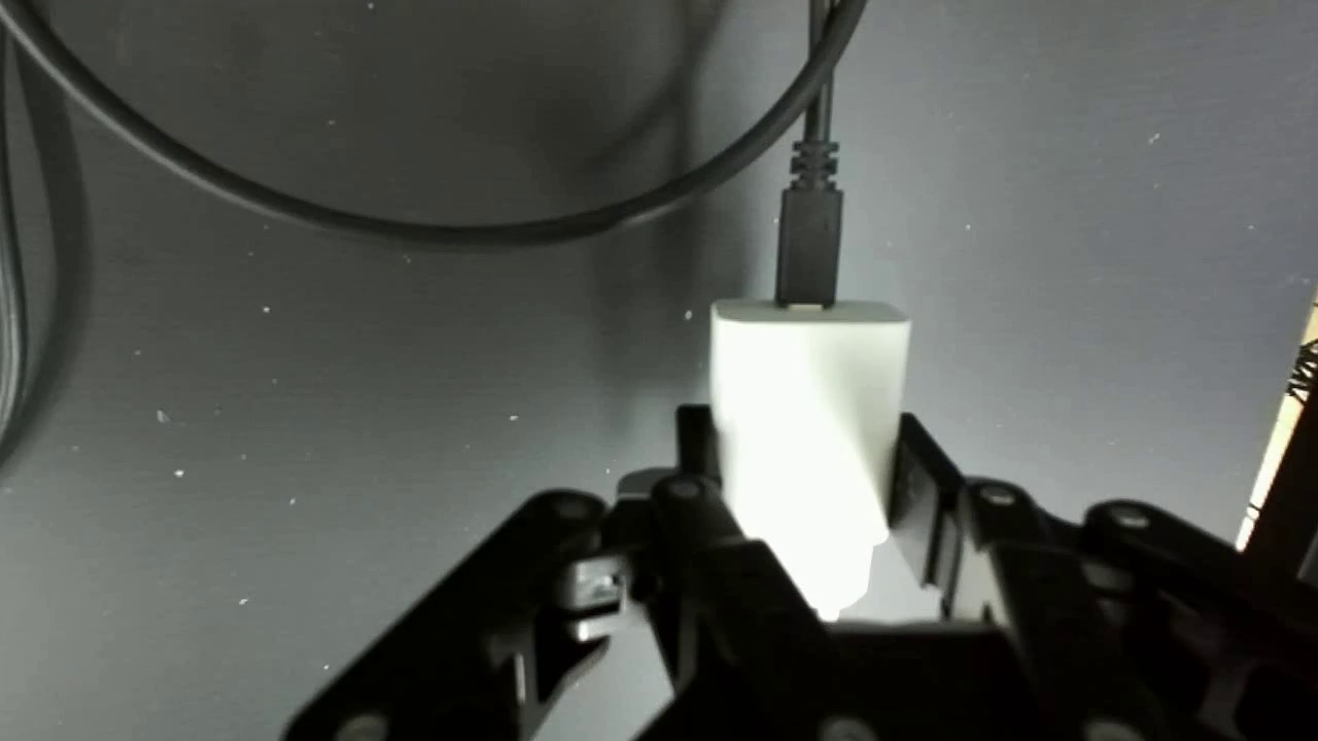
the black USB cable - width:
1.2 cm
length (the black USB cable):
4.1 cm
